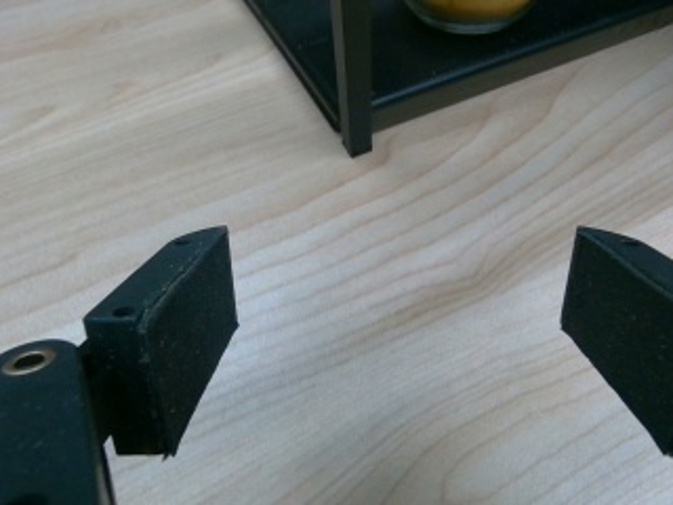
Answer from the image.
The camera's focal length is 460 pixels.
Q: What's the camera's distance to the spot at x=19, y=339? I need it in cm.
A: 16 cm
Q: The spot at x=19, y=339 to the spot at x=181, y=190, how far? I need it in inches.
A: 3 in
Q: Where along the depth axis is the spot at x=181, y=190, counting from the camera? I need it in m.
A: 0.19 m
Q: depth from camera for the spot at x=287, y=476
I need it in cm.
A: 13 cm
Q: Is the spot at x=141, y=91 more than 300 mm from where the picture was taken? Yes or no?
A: no
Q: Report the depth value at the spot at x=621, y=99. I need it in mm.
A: 204 mm
